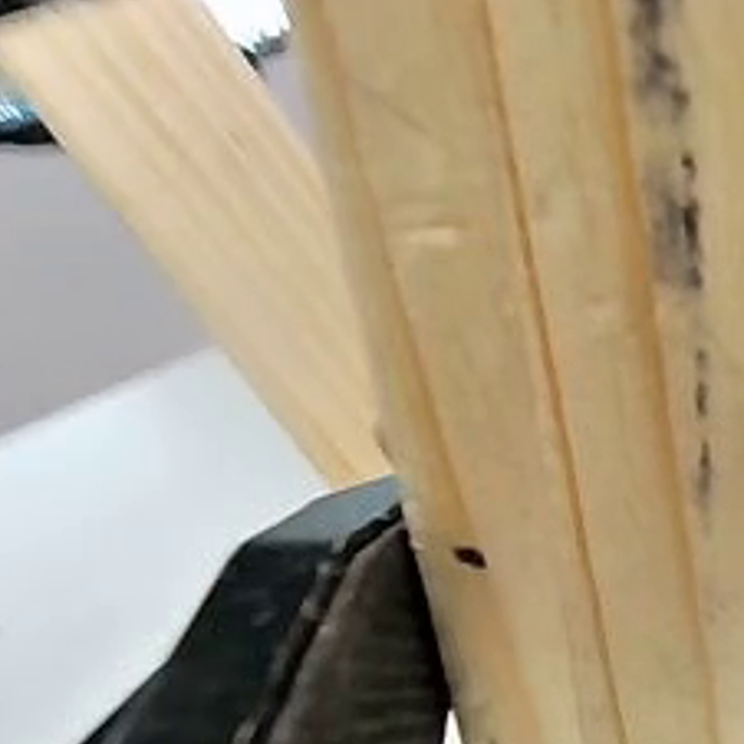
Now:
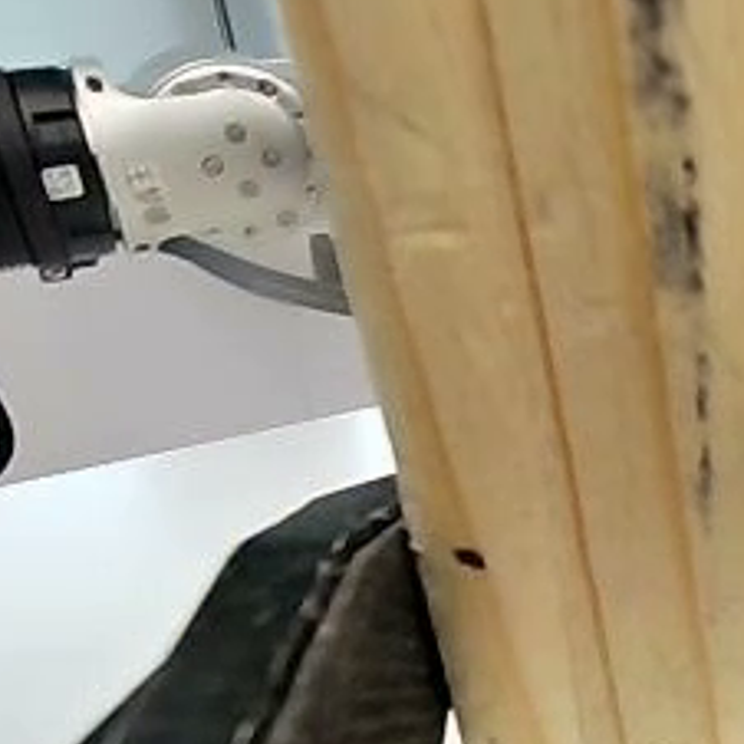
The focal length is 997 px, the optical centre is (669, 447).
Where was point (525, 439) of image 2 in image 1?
moved
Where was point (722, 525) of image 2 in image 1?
moved
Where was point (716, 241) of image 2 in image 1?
moved
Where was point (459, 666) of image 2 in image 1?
on the gripper
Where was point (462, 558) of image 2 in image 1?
on the gripper
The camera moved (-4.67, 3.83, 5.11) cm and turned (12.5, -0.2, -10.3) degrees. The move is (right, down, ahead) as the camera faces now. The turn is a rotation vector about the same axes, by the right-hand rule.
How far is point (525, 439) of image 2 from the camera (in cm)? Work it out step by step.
Same point in image 1: it moved, so can't triangulate
Estimated depth ≈ 7.1 cm
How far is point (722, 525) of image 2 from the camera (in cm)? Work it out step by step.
Same point in image 1: it moved, so can't triangulate
Estimated depth ≈ 7.4 cm
